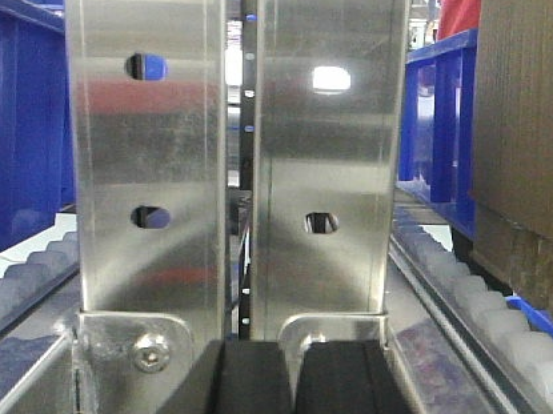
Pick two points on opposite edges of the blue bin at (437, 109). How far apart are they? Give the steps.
Actual size ~ 16.3 cm
Edges: (436, 209), (438, 41)
Size in pixels = sqrt((438 - 436)**2 + (209 - 41)**2) = 168 px
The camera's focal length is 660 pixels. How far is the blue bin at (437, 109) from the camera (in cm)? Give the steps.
Distance = focal length * actual size / size in pixels = 660 * 16.3 / 168 = 64.0 cm
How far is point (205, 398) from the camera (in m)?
0.09
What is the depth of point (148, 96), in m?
0.20
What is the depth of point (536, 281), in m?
0.39
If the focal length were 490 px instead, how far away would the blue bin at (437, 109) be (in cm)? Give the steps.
Distance = focal length * actual size / size in pixels = 490 * 16.3 / 168 = 47.5 cm
